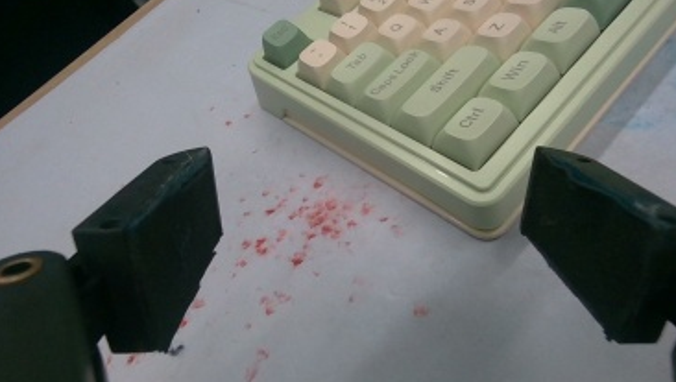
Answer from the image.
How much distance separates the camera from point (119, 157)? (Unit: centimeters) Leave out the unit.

25.2

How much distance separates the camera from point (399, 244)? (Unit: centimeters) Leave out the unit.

14.2

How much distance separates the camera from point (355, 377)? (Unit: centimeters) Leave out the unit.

12.2

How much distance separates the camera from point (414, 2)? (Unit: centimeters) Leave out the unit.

16.7

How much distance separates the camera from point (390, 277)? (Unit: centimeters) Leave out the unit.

13.7

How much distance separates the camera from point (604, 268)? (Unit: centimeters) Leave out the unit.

7.5

